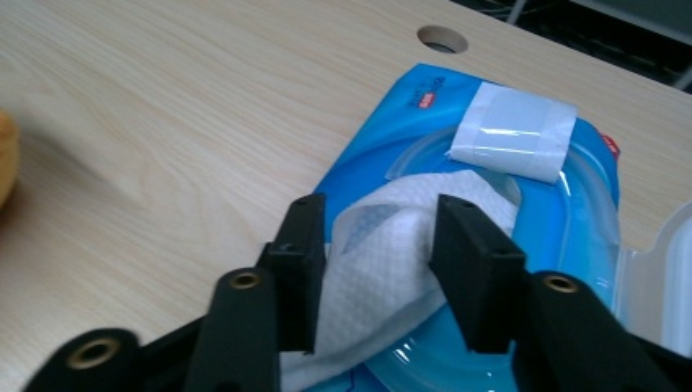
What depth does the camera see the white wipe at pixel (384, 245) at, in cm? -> 9.2
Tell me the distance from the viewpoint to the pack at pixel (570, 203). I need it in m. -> 0.118
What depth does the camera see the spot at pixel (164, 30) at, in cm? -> 28.8
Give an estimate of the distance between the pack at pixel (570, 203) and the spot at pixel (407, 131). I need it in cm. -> 6.5
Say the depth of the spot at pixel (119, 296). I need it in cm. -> 15.8
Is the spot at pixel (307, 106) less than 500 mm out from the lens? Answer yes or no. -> yes
